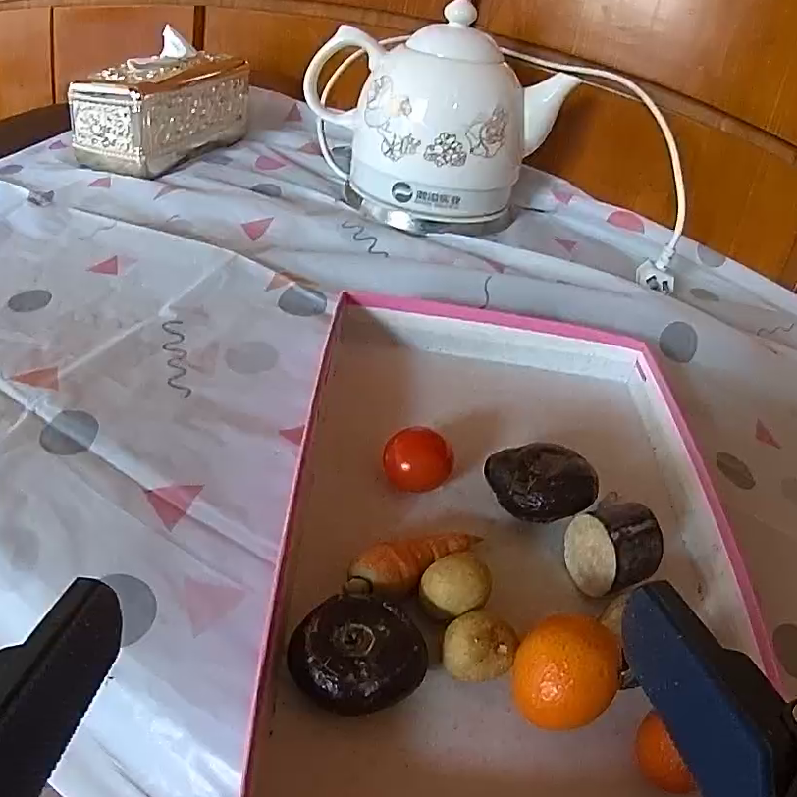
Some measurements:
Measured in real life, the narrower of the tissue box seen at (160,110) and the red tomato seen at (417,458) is the red tomato.
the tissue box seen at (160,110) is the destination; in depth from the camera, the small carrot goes farther
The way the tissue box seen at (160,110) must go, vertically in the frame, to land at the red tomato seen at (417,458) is down.
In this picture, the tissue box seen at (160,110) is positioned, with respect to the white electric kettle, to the left.
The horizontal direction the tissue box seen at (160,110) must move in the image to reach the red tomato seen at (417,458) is right.
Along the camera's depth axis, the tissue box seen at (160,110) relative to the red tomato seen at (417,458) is farther.
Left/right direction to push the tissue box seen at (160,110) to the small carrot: right.
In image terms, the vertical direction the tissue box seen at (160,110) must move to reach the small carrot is down.
